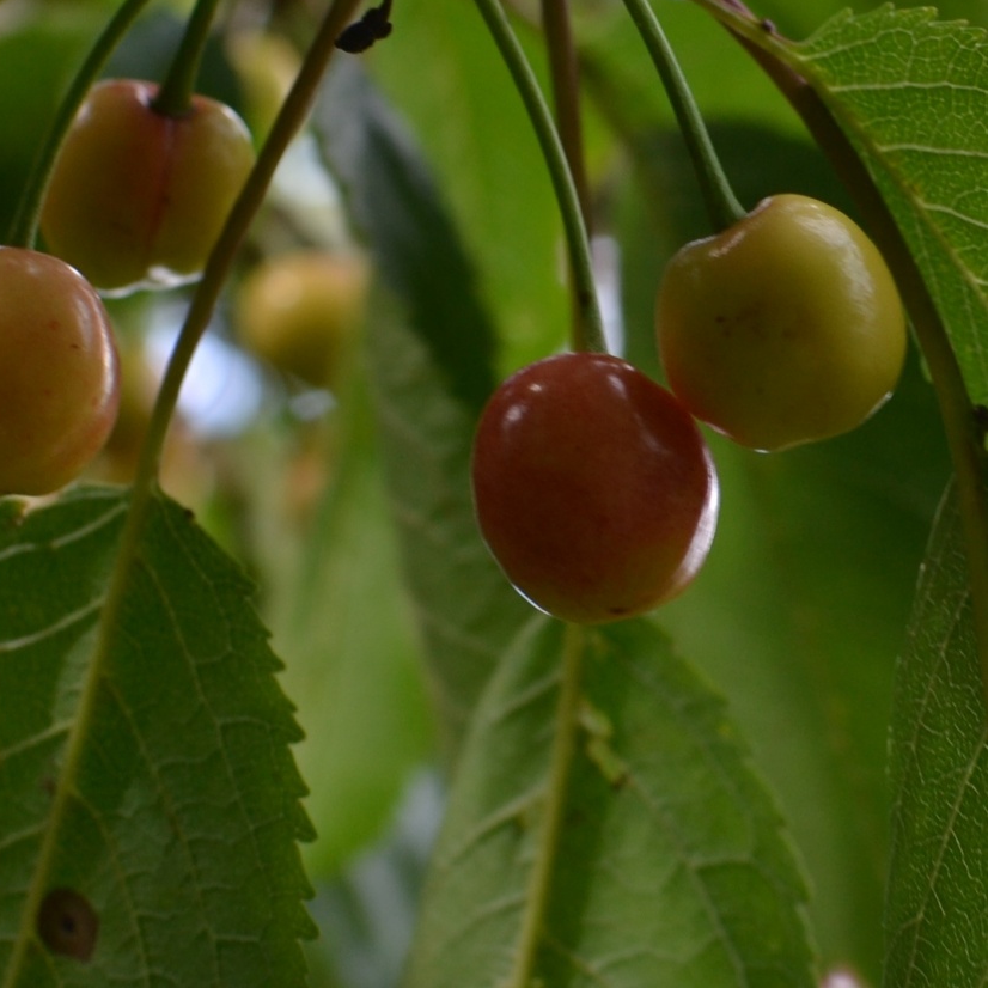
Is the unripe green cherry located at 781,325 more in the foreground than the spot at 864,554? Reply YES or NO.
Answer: YES.
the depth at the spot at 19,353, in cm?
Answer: 17.1 centimetres.
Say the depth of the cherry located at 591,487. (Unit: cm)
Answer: 16.5 centimetres.
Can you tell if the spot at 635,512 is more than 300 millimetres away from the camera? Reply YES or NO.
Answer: NO.
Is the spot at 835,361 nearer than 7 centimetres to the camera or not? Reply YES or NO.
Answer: NO.
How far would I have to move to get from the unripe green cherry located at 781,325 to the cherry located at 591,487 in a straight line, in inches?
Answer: 0.7 inches.
